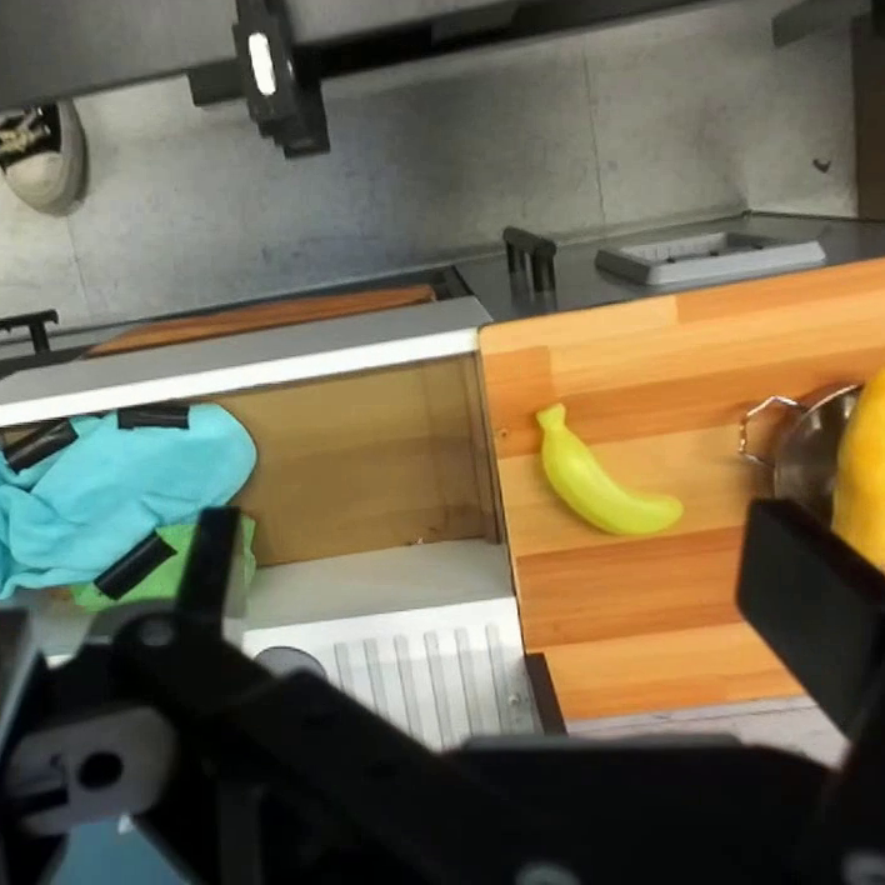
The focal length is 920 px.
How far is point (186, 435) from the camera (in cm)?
61.4
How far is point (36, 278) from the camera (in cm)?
116.4
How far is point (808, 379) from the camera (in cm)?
50.0
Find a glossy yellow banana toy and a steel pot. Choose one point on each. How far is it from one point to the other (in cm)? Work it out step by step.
Glossy yellow banana toy: at (621, 511), depth ≈ 49.8 cm
Steel pot: at (799, 468), depth ≈ 49.8 cm
Difference across the image ≈ 9.9 cm
Depth difference = 49.8 - 49.8 = 0.0 cm
Distance = √(difference across the image² + depth difference²) = √(9.9² + 0.0²) = 9.9 cm
